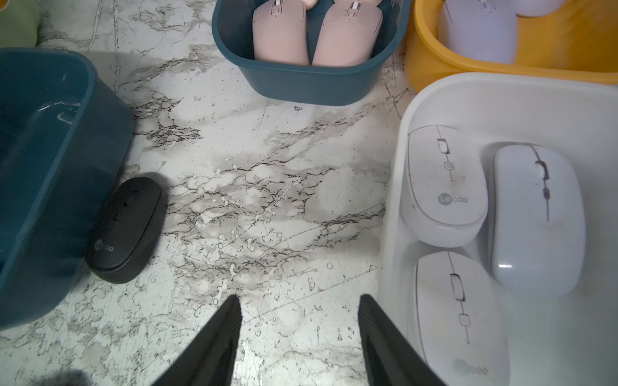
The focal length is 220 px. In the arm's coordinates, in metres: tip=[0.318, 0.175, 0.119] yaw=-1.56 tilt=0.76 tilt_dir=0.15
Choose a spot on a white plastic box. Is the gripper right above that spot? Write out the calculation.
White plastic box: at (484, 93)
Going straight down, the gripper lands at: (319, 283)
Offset right in the picture ≈ 0.128 m
Offset up in the picture ≈ 0.130 m
Picture right, in the arm's axes = (cos(yaw), sin(yaw)) = (cos(-1.56), sin(-1.56)) = (0.011, -1.000)
Picture up, in the arm's axes = (-sin(yaw), cos(yaw)) = (1.000, 0.011)
Move = offset right · picture right + offset up · picture up = 0.128 · (0.011, -1.000) + 0.130 · (1.000, 0.011) = (0.131, -0.127) m
New position = tip + move = (0.318, 0.175) + (0.131, -0.127) = (0.449, 0.048) m
Length of the move = √(0.131² + (-0.127)²) = 0.182 m
Lined up (within 0.02 m)? 0.182 ≥ 0.02, so no
